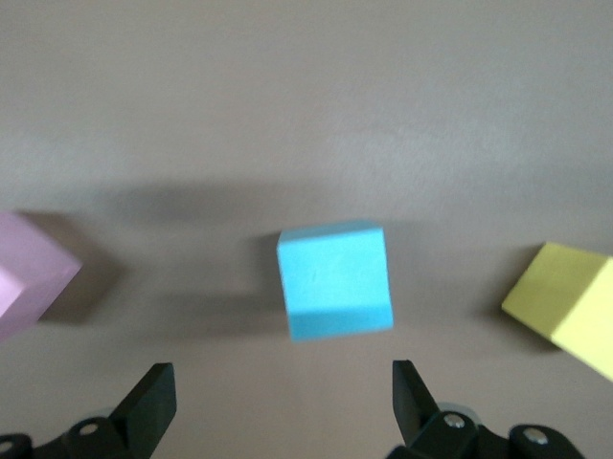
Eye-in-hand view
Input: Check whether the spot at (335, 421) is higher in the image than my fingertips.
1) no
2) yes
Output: 1
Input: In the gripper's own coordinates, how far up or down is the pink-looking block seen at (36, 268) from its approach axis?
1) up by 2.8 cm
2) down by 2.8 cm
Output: 1
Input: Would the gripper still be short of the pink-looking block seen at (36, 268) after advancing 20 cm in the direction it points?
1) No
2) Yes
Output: 1
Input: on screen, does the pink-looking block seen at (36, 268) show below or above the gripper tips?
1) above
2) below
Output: 1
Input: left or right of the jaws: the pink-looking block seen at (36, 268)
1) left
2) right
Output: 1
